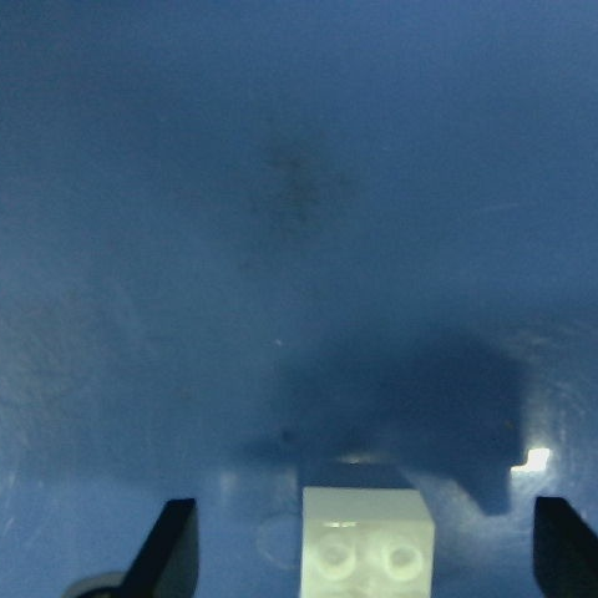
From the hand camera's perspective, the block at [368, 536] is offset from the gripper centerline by 0.008 m down.
